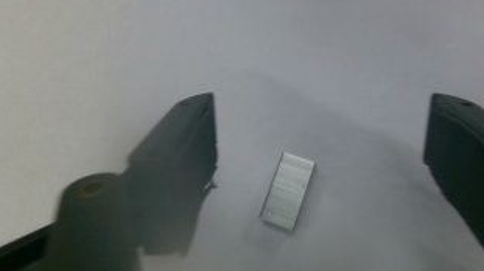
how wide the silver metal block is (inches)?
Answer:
Around 0.5 inches, I'd say.
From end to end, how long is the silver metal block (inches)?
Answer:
Somewhere around 1.0 inches.
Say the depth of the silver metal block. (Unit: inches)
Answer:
The depth is 4.9 inches.
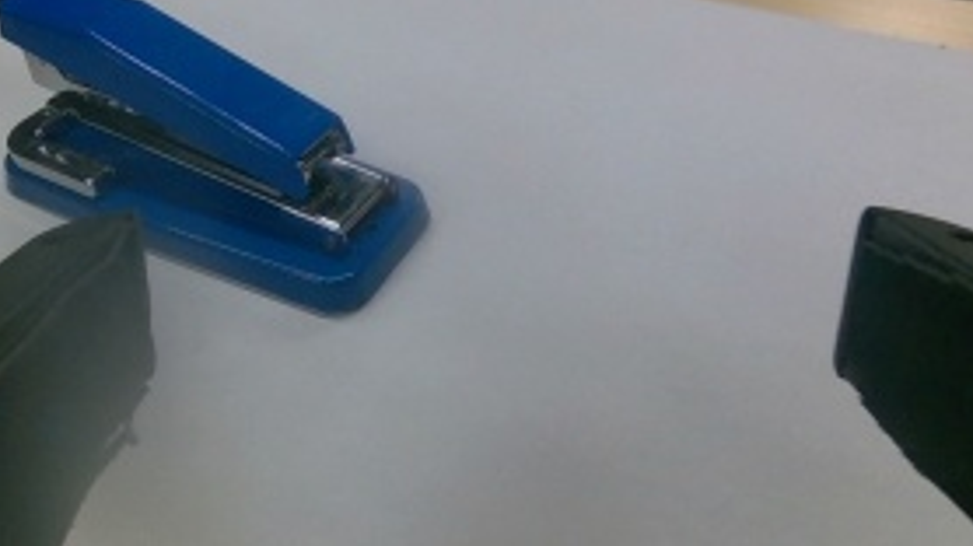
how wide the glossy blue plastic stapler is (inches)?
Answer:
Around 2.3 inches, I'd say.
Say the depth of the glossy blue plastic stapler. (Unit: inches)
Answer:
The depth is 8.5 inches.
